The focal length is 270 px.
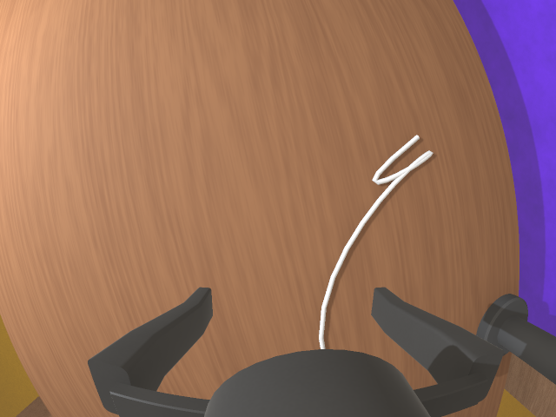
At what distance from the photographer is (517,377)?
2.864 feet

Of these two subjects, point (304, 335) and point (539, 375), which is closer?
point (304, 335)

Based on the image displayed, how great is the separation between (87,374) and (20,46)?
502mm

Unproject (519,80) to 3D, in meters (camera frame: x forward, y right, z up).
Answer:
(0.397, 0.543, 0.289)

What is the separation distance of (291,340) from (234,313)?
0.065m

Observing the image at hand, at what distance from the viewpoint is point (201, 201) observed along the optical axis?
249mm

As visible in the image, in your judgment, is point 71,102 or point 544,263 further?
point 544,263

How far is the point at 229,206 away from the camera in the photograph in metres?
0.250

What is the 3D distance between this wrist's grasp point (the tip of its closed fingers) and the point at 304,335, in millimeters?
138

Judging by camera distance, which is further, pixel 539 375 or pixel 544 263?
pixel 539 375

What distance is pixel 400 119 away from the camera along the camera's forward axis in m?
0.246

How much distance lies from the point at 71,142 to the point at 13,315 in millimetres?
296

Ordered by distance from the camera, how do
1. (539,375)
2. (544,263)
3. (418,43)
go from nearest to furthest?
(418,43) → (544,263) → (539,375)

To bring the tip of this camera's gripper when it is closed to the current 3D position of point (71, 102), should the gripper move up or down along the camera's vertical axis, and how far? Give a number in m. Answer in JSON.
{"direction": "up", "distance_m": 0.178}

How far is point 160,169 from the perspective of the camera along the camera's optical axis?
0.812 feet

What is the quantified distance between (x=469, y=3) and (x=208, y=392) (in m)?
0.945

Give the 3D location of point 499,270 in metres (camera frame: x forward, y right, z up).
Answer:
(0.256, 0.274, -0.077)

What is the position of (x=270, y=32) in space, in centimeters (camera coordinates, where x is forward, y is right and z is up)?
(24.1, -0.8, 18.1)

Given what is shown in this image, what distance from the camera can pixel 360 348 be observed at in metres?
0.258

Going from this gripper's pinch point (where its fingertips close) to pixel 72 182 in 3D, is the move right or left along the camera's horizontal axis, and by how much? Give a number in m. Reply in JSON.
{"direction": "left", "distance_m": 0.241}

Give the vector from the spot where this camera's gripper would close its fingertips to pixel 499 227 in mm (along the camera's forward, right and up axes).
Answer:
(109, 256, 31)

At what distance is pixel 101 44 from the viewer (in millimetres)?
239

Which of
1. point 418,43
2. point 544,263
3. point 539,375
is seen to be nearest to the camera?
point 418,43

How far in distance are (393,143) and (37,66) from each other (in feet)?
1.531

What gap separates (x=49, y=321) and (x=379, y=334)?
418mm

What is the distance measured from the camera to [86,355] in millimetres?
258

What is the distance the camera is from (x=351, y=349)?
25.8 centimetres
